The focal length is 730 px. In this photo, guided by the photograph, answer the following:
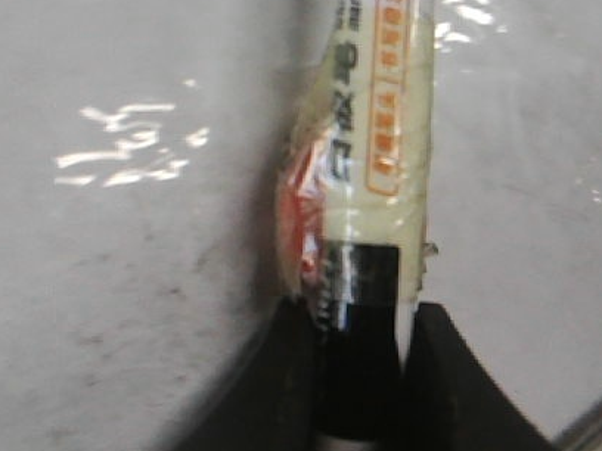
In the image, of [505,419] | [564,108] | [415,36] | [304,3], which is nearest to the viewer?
[505,419]

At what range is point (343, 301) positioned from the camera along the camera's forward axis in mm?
104

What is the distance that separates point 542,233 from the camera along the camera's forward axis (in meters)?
0.169

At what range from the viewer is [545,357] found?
6.84 inches

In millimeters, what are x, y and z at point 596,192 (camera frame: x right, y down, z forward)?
(75, -8, 179)

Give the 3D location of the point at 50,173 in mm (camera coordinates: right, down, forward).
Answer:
(-37, -8, 112)

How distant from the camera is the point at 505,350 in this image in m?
0.167

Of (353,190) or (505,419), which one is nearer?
(505,419)

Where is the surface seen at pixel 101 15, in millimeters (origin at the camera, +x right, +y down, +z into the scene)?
(-31, -33, 113)

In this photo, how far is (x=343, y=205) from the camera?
0.104 meters

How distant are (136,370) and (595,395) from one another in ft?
0.387

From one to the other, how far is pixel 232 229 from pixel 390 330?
38 mm

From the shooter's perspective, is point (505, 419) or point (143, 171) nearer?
point (505, 419)

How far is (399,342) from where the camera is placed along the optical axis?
0.103 m

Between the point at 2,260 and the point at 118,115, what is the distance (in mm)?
27

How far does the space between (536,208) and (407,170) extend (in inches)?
3.00

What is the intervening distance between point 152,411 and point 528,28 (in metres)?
0.113

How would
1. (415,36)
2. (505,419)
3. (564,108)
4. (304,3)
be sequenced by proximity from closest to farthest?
1. (505,419)
2. (415,36)
3. (304,3)
4. (564,108)

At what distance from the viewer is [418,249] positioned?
0.106m

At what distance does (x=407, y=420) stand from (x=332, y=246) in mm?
26

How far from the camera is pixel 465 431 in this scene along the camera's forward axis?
79 mm

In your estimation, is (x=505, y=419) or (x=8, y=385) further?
(x=8, y=385)

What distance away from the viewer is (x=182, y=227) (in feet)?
0.405
